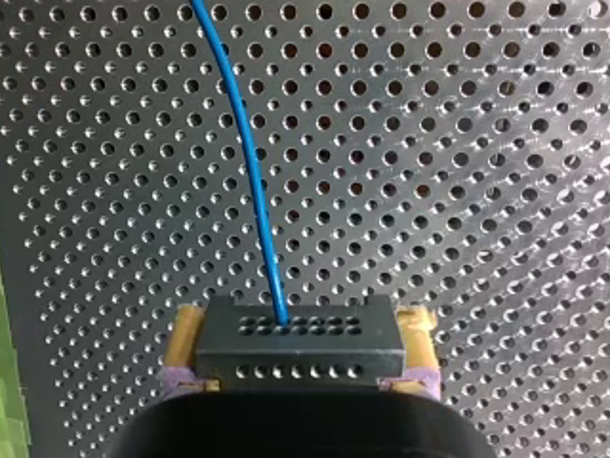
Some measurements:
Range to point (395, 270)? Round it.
37 cm.
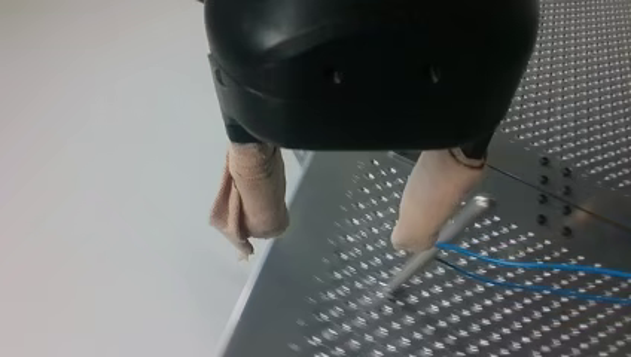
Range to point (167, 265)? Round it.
36 cm.
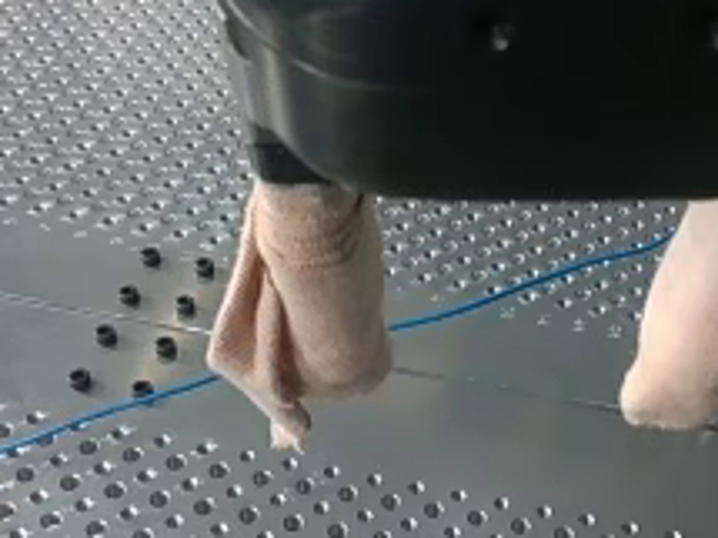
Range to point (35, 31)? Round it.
73 cm.
